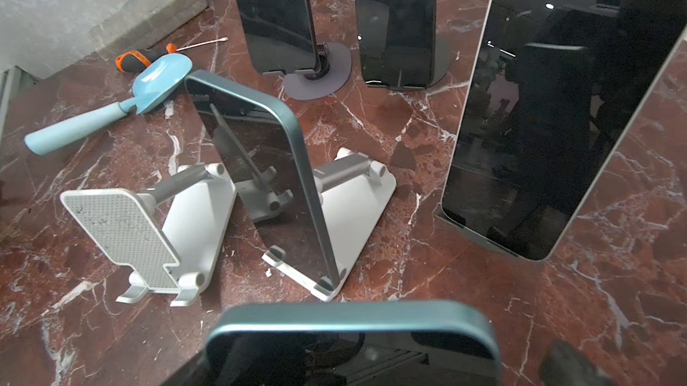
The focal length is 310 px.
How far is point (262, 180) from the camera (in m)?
0.174
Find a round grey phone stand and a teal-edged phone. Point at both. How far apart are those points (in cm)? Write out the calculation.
Round grey phone stand: pixel (307, 88), depth: about 35.8 cm
Teal-edged phone: pixel (350, 374), depth: about 7.3 cm
Gap in the image plane: about 15.7 cm
Depth gap = 35.8 - 7.3 = 28.5 cm
Distance = sqrt(gap in the image plane^2 + depth gap^2) = sqrt(15.7^2 + 28.5^2) = 32.5 cm
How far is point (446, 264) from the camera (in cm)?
23.7
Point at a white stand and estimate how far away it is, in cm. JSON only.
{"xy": [353, 202], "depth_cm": 27.0}
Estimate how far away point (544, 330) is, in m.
0.205
